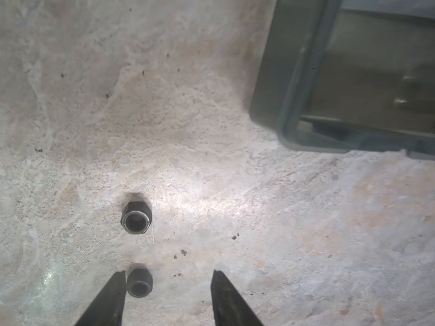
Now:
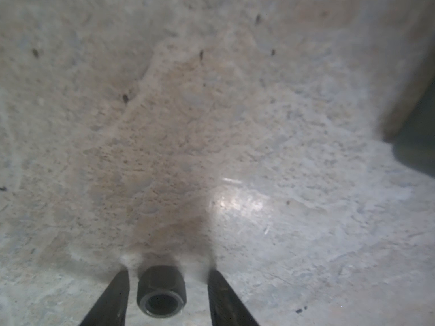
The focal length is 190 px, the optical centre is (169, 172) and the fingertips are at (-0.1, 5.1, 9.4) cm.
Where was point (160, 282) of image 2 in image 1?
[133, 206]
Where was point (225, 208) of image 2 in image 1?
[170, 159]
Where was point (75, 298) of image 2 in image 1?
[81, 231]
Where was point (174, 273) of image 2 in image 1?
[143, 204]
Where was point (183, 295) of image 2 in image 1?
[149, 217]
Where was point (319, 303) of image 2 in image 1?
[246, 230]
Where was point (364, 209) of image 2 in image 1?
[253, 156]
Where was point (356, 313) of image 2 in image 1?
[275, 239]
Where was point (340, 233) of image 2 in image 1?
[243, 174]
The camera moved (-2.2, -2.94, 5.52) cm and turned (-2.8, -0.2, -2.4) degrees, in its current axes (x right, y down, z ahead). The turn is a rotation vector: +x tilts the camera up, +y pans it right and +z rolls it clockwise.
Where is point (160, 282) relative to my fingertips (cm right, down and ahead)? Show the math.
In image 1: (133, 206)
Lens distortion: small
With the camera's turn undone = (133, 206) rotated by (2.8, 0.2, 2.4) degrees = (133, 195)
Disparity in y = 195 − 282 = -87 px
Pixels from centre = 195 − 172 = 23 px
Depth = (focal length × move down − pixels from centre × move ahead) ÷ disparity = (190 × (-2.94) − 23 × 5.52) ÷ (-87) = (-558.6 − 126.96) ÷ (-87) = -685.56 ÷ (-87) = 7.9 cm
Right of the camera ≈ -0.3 cm
Down from the camera ≈ 4.3 cm
From the fingertips = (right, down, depth) − fingertips = (-0.3, 4.3, 7.9) − (-0.1, 5.1, 9.4) = (-0.2, -0.8, -1.5) cm
Is that point where the fingertips would close? maybe
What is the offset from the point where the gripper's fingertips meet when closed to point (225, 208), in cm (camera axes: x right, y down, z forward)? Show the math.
In image 1: (170, 159)
Lens distortion: small
With the camera's turn undone = (170, 159) rotated by (2.8, 0.2, 2.4) degrees = (171, 150)
Disparity in y = 150 − 208 = -58 px
Pixels from centre = 150 − 172 = -22 px
Depth = (focal length × move down − pixels from centre × move ahead) ÷ disparity = (190 × (-2.94) − (-22) × 5.52) ÷ (-58) = (-558.6 − (-121.44)) ÷ (-58) = -437.16 ÷ (-58) = 7.5 cm
Right of the camera = (x − centre x) × depth ÷ focal length = (225 − 169) × 7.5 ÷ 190 = 2.2 cm
Down from the camera = (y − centre y) × depth ÷ focal length = (208 − 172) × 7.5 ÷ 190 = 1.4 cm
From the fingertips = (right, down, depth) − fingertips = (2.2, 1.4, 7.5) − (-0.1, 5.1, 9.4) = (2.3, -3.7, -1.9) cm
Is that point where the fingertips would close? no
